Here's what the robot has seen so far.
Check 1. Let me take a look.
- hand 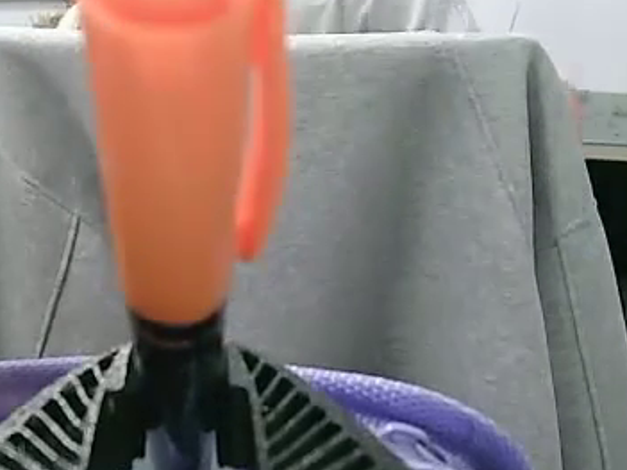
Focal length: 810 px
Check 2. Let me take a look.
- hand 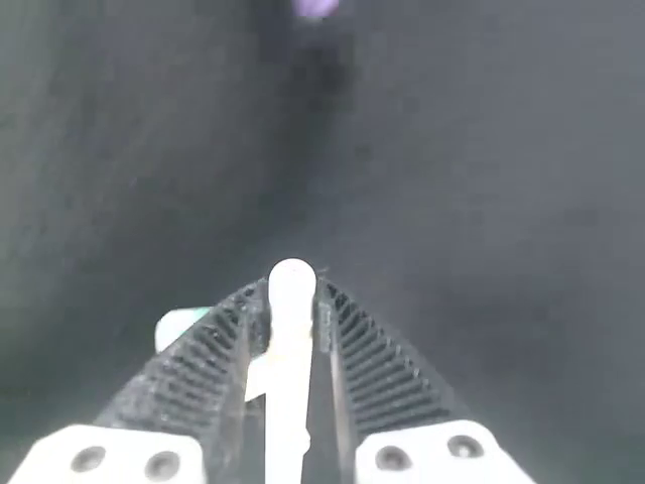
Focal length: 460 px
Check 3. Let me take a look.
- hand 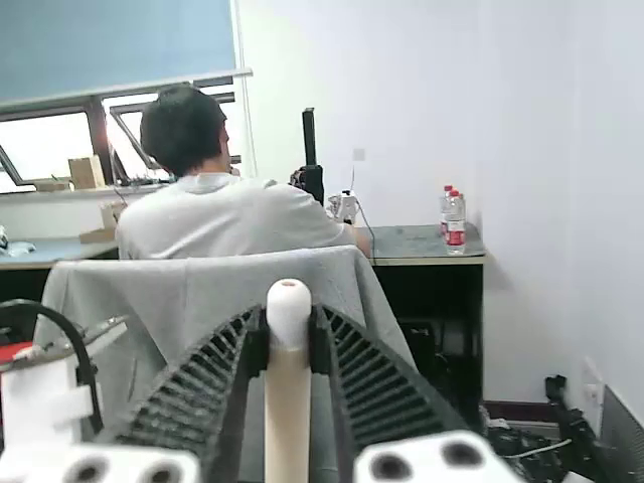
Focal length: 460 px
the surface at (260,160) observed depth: 214.9 centimetres
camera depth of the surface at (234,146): 216.0 centimetres
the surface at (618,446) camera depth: 127.8 centimetres
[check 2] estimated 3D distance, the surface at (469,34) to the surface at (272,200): 15.3 centimetres
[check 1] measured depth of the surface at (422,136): 56.1 centimetres
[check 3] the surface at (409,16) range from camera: 177.9 centimetres
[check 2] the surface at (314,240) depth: 25.9 centimetres
